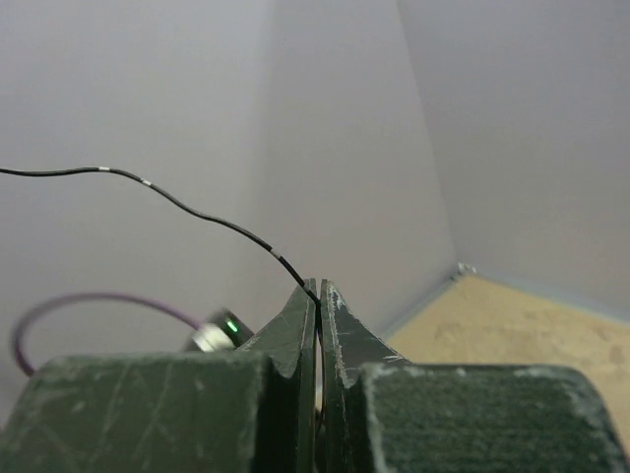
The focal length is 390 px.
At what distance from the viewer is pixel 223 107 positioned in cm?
70.4

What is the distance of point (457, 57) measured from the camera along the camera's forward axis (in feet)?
2.620

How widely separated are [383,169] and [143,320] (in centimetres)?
60.7

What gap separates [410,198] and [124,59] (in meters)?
0.681

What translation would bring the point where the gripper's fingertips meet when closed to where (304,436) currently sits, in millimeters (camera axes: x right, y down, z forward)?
(-1, 12, -90)

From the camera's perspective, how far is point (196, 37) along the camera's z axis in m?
0.657

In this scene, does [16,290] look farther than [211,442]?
Yes

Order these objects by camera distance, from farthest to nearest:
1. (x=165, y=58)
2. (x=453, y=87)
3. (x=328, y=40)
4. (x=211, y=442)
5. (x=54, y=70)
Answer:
(x=453, y=87) → (x=328, y=40) → (x=165, y=58) → (x=54, y=70) → (x=211, y=442)

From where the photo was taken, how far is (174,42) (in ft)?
2.103

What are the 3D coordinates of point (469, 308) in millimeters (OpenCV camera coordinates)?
(358, 162, 945)

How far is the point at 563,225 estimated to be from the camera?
2.604 feet

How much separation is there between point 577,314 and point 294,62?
78.3cm

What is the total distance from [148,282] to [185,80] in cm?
36.2

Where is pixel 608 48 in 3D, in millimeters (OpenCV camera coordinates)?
(438, -296, 586)

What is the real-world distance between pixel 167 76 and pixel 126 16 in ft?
0.328

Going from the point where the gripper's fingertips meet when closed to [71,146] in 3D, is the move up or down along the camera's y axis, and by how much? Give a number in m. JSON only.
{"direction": "up", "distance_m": 0.168}

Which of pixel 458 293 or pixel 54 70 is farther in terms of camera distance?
pixel 458 293

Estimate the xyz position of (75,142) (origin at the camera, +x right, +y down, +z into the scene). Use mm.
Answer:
(-387, -156, 599)

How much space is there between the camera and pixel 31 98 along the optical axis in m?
0.562

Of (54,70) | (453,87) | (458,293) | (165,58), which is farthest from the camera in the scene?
(458,293)

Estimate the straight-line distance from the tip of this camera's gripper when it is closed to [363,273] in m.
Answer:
0.812

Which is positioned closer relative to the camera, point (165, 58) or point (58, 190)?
point (58, 190)

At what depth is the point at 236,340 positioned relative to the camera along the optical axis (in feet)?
1.160

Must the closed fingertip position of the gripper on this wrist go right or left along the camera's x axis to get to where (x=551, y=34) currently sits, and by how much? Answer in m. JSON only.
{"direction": "right", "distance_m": 0.384}

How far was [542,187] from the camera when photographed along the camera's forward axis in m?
0.790

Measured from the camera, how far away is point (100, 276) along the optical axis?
0.658 metres

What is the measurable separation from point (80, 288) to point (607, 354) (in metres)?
0.951
